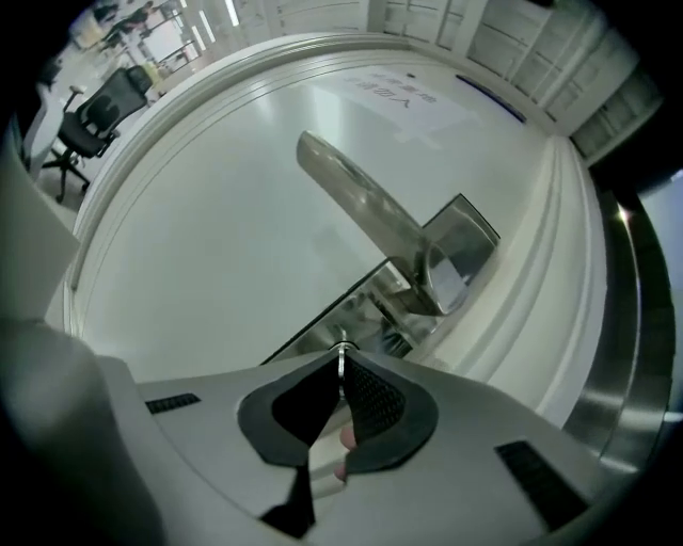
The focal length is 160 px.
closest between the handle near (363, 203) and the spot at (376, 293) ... The handle near (363, 203).
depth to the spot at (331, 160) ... 76 mm.
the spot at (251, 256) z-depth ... 137 mm.
